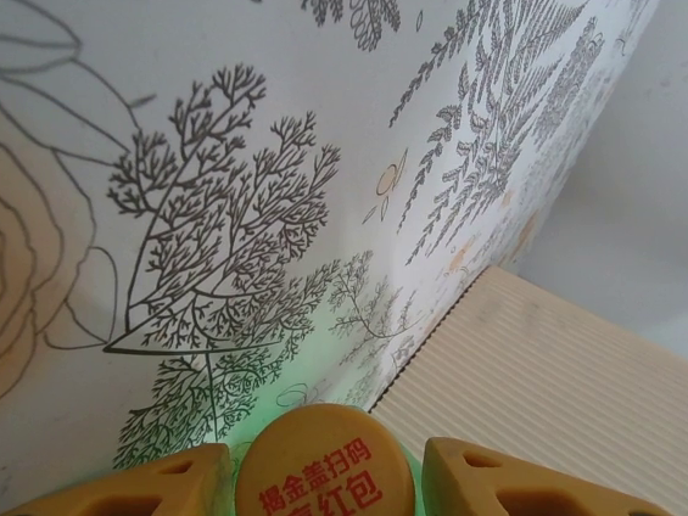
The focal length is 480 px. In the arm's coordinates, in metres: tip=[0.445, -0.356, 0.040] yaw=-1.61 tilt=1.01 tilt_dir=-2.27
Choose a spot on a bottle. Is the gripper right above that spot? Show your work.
Bottle: pixel (329, 497)
Where the gripper would land: (327, 463)
Offset right in the image: about -0.005 m
Offset up in the image: about 0.006 m, ignoring height (the point only appears below the landing spot because of the viewpoint)
Image right, in the arm's axes = (cos(yaw), sin(yaw)) = (cos(-1.61), sin(-1.61)) = (-0.039, -0.999)
Image up, in the arm's axes = (-sin(yaw), cos(yaw)) = (0.999, -0.039)
Move = offset right * image right + offset up * image up = -0.005 * (-0.039, -0.999) + 0.006 * (0.999, -0.039) = (0.006, 0.005) m
New position = tip + move = (0.445, -0.356) + (0.006, 0.005) = (0.451, -0.351) m
Distance to move = sqrt(0.006^2 + 0.005^2) = 0.008 m
Lined up (within 0.02 m)? 0.008 < 0.02, so yes
